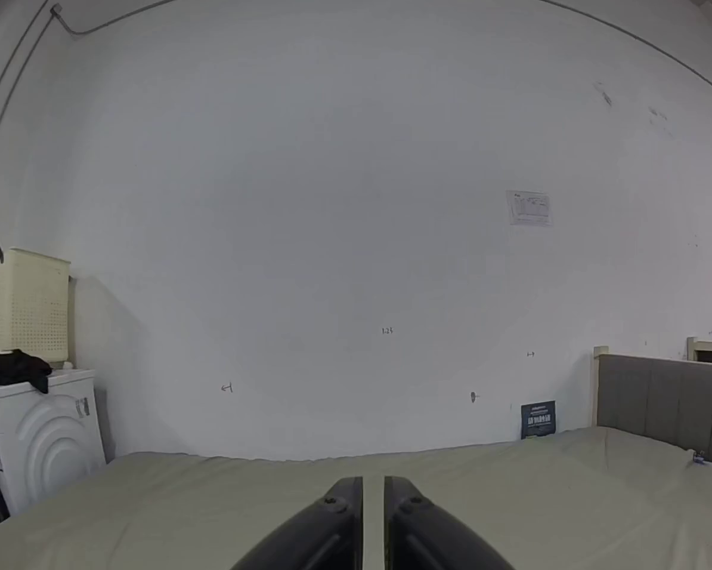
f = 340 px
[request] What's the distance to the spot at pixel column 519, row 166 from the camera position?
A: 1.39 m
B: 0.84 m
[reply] A: 1.39 m
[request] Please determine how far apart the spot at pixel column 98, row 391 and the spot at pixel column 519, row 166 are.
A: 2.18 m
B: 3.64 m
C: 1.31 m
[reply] A: 2.18 m
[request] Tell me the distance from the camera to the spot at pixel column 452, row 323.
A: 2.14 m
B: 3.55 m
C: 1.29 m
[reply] C: 1.29 m
